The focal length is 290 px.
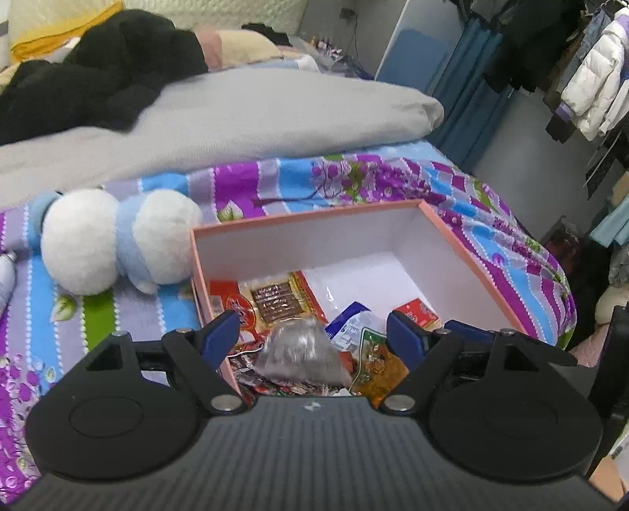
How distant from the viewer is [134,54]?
502 mm

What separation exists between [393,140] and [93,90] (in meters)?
0.790

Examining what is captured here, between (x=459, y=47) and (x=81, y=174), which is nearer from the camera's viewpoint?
(x=81, y=174)

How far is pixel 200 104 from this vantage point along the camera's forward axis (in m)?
0.573

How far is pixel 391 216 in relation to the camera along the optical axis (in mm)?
421

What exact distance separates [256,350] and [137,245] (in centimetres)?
17.7

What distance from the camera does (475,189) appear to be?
781mm

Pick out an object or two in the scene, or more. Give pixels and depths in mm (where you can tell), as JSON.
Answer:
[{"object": "pink box", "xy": [307, 218], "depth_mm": 340}, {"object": "silver packet", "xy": [303, 354]}, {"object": "grey duvet", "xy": [236, 114], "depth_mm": 561}]

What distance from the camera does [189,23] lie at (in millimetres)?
1155

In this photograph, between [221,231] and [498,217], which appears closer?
[221,231]

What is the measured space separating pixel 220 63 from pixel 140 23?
1.214 ft

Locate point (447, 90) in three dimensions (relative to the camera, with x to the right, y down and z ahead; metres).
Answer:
(1.099, -1.281, 1.991)

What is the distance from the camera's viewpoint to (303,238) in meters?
0.366

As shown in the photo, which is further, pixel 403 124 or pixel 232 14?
pixel 232 14

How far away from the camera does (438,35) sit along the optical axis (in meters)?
1.553

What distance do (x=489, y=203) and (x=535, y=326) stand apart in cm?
42.1

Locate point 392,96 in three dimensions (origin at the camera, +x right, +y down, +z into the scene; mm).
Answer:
(261, -504, 870)

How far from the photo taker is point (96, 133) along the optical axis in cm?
42.1
